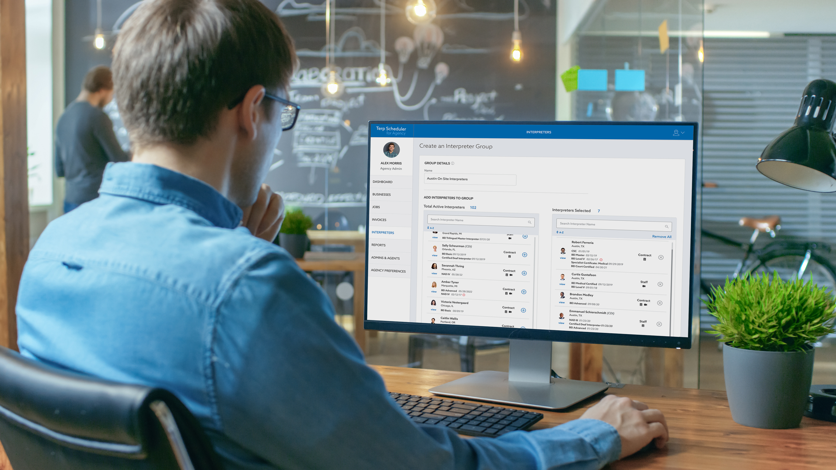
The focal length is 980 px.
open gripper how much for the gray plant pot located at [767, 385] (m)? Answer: 0.12
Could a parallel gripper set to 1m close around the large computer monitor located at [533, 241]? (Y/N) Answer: Y
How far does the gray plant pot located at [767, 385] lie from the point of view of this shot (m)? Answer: 1.45
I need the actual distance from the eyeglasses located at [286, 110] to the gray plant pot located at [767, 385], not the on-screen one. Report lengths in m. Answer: 0.81
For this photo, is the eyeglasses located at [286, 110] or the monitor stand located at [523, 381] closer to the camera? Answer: eyeglasses
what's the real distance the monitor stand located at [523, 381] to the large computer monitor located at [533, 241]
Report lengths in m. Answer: 0.26
